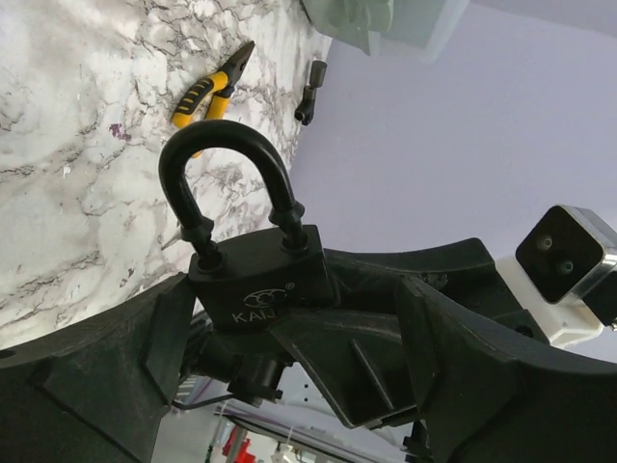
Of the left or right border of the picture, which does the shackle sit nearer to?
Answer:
left
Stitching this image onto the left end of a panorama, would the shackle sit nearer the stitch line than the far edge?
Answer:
no
